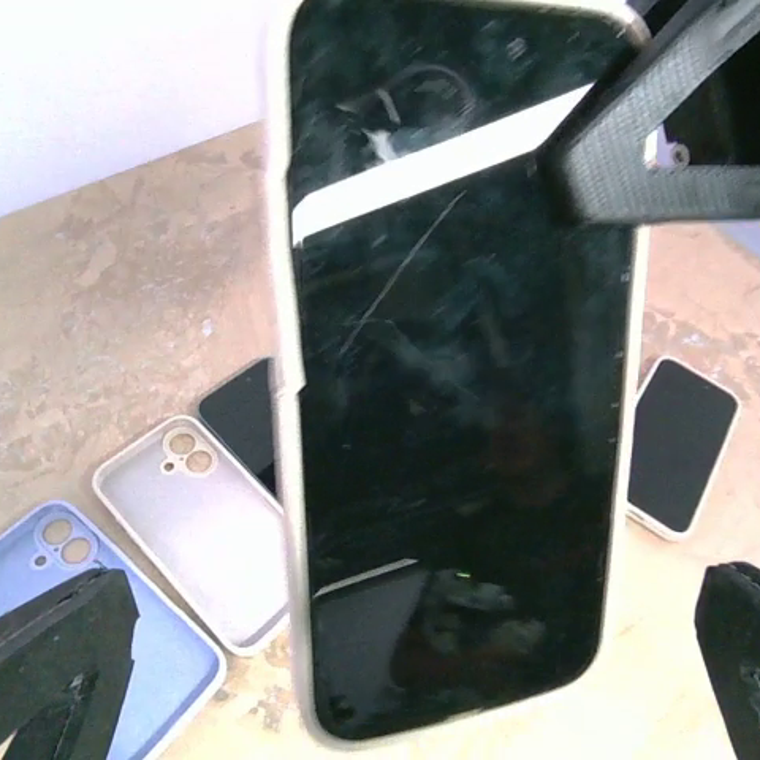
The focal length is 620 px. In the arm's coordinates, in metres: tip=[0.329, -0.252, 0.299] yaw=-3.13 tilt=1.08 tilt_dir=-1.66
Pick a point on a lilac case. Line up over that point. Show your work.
Lilac case: at (179, 668)
Where the gripper would land: (385, 654)
Gap right in the picture ≈ -0.084 m
Gap up in the picture ≈ 0.041 m, ignoring height (the point only appears below the landing spot because of the viewpoint)
Picture right, in the arm's axes = (cos(yaw), sin(yaw)) = (cos(-3.13), sin(-3.13)) = (-1.000, -0.012)
Picture up, in the arm's axes = (-sin(yaw), cos(yaw)) = (0.012, -1.000)
Move = gap right × picture right + gap up × picture up = -0.084 × (-1.000, -0.012) + 0.041 × (0.012, -1.000) = (0.084, -0.040) m
Goal = tip + move = (0.329, -0.252) + (0.084, -0.040) = (0.413, -0.292) m
Distance to move = √(0.084² + (-0.040)²) = 0.093 m
Lined up already (within 0.02 m)? 0.093 ≥ 0.02, so no
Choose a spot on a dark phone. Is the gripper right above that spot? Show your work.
Dark phone: at (236, 412)
Where the gripper would land: (385, 654)
Gap right in the picture ≈ -0.077 m
Gap up in the picture ≈ 0.201 m
Picture right, in the arm's axes = (cos(yaw), sin(yaw)) = (cos(-3.13), sin(-3.13)) = (-1.000, -0.012)
Picture up, in the arm's axes = (-sin(yaw), cos(yaw)) = (0.012, -1.000)
Move = gap right × picture right + gap up × picture up = -0.077 × (-1.000, -0.012) + 0.201 × (0.012, -1.000) = (0.079, -0.200) m
Goal = tip + move = (0.329, -0.252) + (0.079, -0.200) = (0.408, -0.452) m
Distance to move = √(0.079² + (-0.200)²) = 0.215 m
Lined up (within 0.02 m)? 0.215 ≥ 0.02, so no
